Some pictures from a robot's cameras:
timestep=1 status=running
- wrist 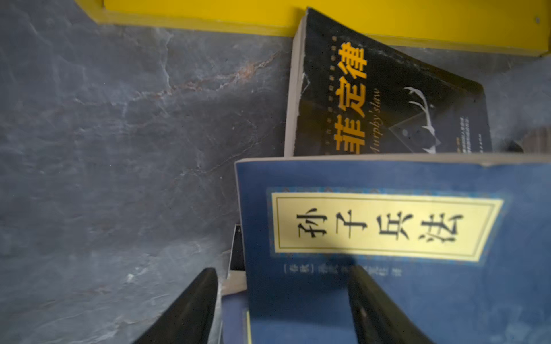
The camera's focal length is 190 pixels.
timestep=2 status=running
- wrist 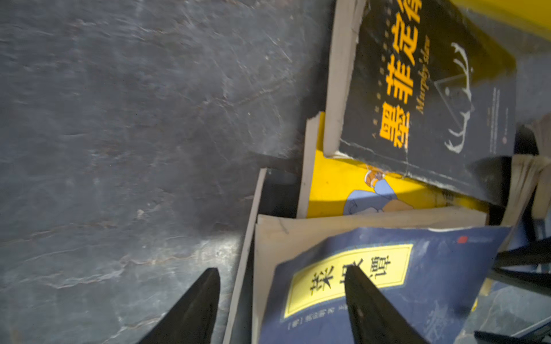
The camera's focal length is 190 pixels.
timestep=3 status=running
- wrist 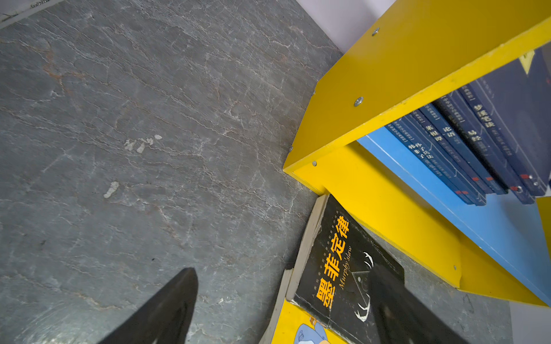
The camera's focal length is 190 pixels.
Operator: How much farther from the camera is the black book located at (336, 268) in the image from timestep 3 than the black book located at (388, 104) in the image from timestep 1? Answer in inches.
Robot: 4.0 in
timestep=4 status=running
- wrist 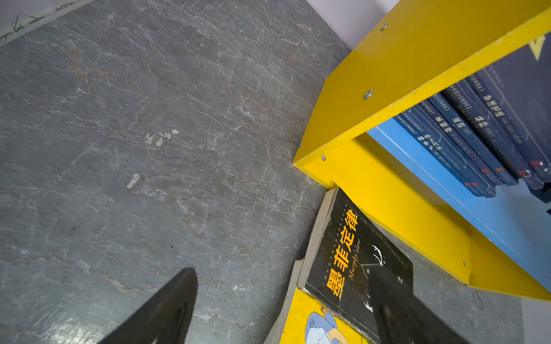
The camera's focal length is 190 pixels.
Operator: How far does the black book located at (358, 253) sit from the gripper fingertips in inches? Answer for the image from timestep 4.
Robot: roughly 9.4 in
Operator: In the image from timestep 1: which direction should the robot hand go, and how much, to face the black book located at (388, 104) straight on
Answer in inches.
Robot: 3.7 in to the right; 2.4 in up
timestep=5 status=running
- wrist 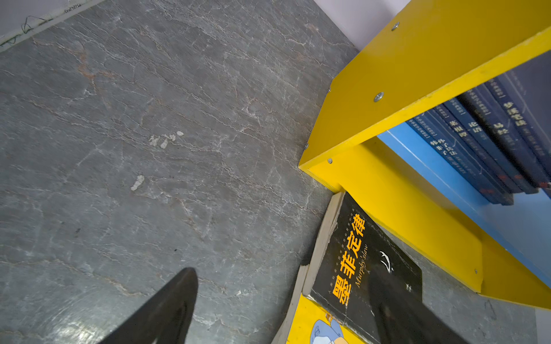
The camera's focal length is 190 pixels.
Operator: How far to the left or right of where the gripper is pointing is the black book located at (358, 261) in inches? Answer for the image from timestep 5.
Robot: 4.5 in to the right
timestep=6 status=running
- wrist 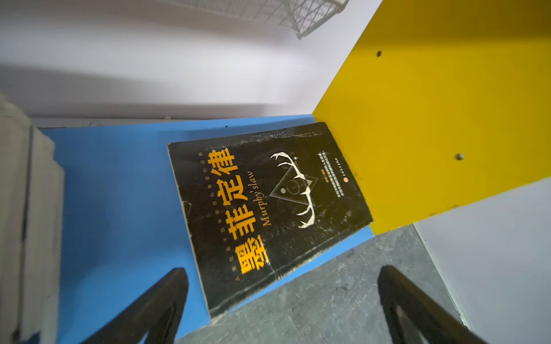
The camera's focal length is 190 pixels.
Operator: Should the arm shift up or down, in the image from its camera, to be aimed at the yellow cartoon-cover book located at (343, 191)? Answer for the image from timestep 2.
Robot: up
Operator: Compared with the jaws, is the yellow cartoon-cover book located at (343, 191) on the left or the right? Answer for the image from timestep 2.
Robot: right
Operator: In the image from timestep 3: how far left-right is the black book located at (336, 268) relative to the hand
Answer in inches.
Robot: 3.2 in to the right
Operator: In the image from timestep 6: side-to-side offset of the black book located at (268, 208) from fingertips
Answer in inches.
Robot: 0.4 in to the left
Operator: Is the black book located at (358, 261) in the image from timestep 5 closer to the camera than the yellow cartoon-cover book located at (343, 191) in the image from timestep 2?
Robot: nope
